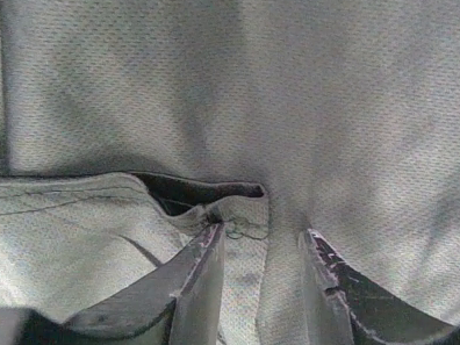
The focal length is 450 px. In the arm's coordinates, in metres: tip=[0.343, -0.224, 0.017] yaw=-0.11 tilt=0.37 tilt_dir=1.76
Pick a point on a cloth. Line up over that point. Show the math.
Cloth: at (411, 66)
Going straight down, the gripper lands at: (262, 239)
Error right in the image ≈ 0.039 m
Error up in the image ≈ 0.059 m
Image right, in the arm's axes = (cos(yaw), sin(yaw)) = (cos(-0.11), sin(-0.11)) = (0.994, -0.110)
Image up, in the arm's axes = (-sin(yaw), cos(yaw)) = (0.110, 0.994)
Move = error right × image right + error up × image up = 0.039 × (0.994, -0.110) + 0.059 × (0.110, 0.994) = (0.045, 0.054) m
Target = tip + move = (0.343, -0.224) + (0.045, 0.054) = (0.388, -0.170) m
Length of the move = √(0.045² + 0.054²) = 0.070 m
Lined up before moving (within 0.02 m)? 0.070 ≥ 0.02, so no
